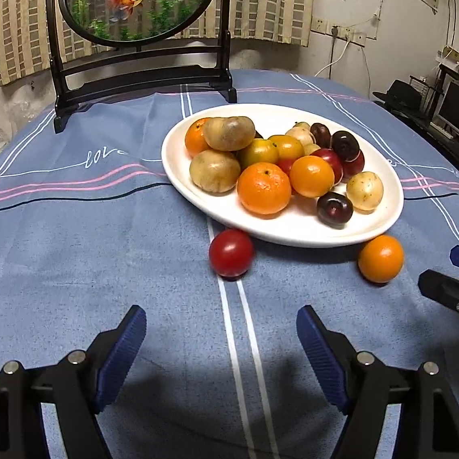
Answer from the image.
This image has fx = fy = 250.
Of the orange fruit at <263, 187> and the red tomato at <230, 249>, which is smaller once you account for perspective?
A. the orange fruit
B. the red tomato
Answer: B
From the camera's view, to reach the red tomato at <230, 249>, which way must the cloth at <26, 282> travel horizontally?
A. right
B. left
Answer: A
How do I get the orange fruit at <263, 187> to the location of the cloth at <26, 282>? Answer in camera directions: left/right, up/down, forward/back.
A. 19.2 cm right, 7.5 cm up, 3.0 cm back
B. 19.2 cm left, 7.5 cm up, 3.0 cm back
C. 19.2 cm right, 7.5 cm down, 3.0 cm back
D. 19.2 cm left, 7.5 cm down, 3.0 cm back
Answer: D
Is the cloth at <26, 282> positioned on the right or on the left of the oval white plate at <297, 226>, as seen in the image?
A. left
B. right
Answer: A
